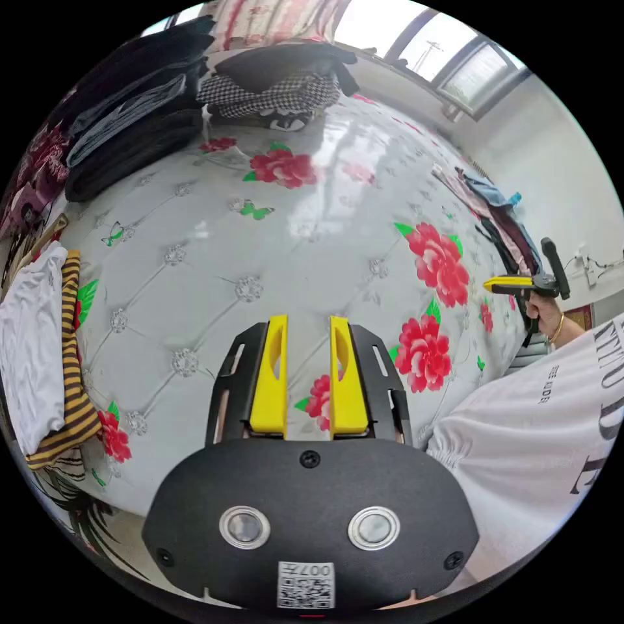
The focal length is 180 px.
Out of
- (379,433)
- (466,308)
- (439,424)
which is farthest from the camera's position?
(466,308)

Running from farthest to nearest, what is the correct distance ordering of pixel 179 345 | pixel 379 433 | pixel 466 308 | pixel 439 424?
pixel 466 308
pixel 439 424
pixel 179 345
pixel 379 433

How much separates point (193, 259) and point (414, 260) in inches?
13.81

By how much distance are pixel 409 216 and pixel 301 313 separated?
32.0 centimetres

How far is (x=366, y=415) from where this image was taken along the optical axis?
6.5cm

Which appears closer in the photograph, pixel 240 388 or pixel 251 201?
pixel 240 388

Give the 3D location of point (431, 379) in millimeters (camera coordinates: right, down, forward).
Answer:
(187, 101, 249)

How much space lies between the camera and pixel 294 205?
256 mm

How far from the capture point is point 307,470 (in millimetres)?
43

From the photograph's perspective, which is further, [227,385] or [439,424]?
[439,424]

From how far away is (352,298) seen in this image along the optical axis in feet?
0.799

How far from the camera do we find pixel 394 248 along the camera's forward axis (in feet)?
0.943

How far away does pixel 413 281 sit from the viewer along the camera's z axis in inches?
11.08

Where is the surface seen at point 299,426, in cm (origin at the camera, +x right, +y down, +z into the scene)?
(-1.9, 12.6, 19.0)

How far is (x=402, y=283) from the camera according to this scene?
10.76 inches

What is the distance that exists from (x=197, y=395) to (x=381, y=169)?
577mm

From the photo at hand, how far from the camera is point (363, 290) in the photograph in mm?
250

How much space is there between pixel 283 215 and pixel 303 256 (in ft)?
0.253

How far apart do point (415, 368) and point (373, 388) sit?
21.7 centimetres

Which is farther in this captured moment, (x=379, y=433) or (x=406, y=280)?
(x=406, y=280)

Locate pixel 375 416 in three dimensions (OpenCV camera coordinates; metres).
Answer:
(0.024, 0.039, 0.064)

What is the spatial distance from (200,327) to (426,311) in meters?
0.333

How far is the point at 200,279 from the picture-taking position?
19.7 centimetres
